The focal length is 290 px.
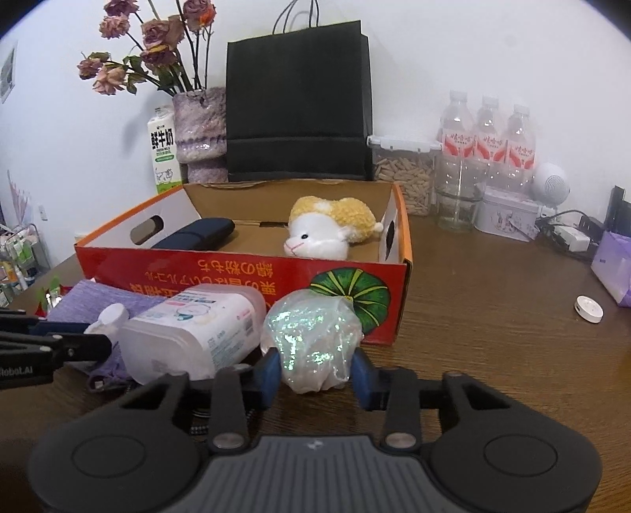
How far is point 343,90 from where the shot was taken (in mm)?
382

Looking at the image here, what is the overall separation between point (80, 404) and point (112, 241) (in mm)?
203

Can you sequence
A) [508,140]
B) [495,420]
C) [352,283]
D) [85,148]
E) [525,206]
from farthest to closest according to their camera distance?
[85,148]
[508,140]
[525,206]
[352,283]
[495,420]

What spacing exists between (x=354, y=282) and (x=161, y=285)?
164 mm

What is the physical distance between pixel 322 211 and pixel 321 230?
0.04 m

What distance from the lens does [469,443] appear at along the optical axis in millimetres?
50

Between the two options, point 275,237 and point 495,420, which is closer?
point 495,420

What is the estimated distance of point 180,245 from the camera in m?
0.32

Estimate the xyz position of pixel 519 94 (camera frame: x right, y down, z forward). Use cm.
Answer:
(38.4, -36.1, 36.5)

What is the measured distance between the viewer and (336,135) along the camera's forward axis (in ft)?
1.40

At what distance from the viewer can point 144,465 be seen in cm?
4.2

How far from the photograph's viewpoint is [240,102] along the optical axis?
1.447 ft

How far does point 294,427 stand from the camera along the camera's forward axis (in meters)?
0.16

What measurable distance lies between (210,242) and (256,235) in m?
0.08

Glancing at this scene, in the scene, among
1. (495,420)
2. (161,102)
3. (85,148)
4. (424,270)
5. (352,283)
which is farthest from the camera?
(85,148)

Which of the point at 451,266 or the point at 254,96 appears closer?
the point at 451,266

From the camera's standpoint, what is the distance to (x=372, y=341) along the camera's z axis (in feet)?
0.71

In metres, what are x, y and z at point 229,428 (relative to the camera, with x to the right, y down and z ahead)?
(-0.020, 0.033, 0.061)

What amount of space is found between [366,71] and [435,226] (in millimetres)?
284

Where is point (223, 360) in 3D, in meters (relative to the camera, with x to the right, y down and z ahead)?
(-0.051, 0.041, 0.150)

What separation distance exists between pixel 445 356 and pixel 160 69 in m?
0.68

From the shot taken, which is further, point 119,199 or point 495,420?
point 119,199

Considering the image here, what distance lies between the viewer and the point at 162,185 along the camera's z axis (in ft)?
1.94
